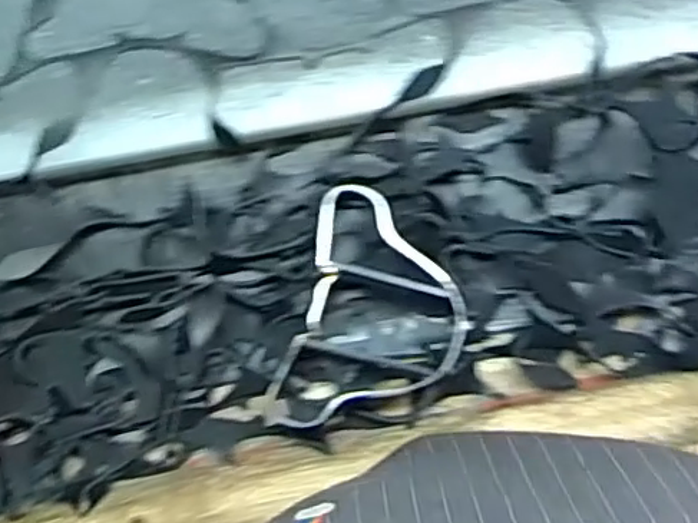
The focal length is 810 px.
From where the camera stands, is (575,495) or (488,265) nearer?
(575,495)

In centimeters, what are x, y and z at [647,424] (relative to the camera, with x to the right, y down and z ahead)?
(16.9, 9.3, 45.8)

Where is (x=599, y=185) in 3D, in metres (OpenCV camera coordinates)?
(0.158, -0.048, 0.509)

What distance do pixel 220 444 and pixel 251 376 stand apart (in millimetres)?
45

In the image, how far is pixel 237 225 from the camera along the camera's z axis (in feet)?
1.68

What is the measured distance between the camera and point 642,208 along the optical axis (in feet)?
1.62

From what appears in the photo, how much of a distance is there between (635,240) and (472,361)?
0.414 feet

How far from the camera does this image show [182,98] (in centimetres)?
47.8

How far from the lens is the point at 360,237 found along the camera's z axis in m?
0.51

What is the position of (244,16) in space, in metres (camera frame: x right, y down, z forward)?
(-0.062, -0.144, 0.484)

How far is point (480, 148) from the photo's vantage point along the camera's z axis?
506 millimetres

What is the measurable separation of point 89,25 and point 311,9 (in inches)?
5.14

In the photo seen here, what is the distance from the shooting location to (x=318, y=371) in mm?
495

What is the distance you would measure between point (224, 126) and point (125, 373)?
6.19 inches

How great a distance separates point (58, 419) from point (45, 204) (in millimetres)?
136

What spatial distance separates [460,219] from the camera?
1.596 feet

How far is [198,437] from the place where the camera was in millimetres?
489

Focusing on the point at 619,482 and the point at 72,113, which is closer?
the point at 619,482

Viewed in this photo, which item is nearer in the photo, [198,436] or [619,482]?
[619,482]

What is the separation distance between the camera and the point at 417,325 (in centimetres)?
49.7

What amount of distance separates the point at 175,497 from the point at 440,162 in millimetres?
250
